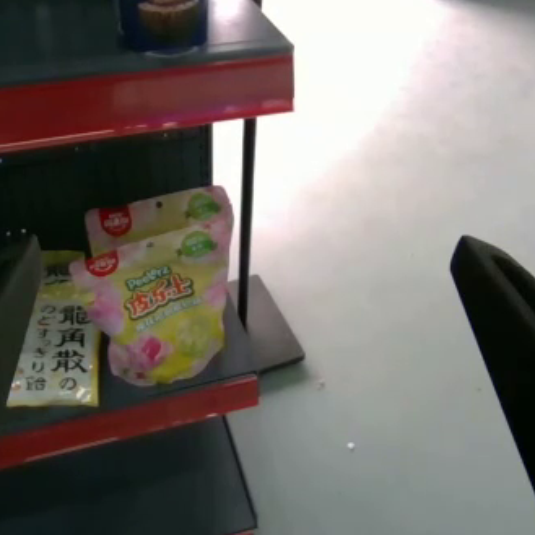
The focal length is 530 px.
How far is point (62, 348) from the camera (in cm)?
69.2
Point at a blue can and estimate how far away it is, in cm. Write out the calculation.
Pixel: (163, 5)
Opposite edges: (119, 16), (207, 16)
Apparent span = 207 - 119 = 88 px
Real span: about 6.0 cm
Distance from the camera = focal length * real span / apparent span = 530 * 6.0 / 88 = 36.1 cm
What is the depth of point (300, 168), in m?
1.99
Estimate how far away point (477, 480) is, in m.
1.18
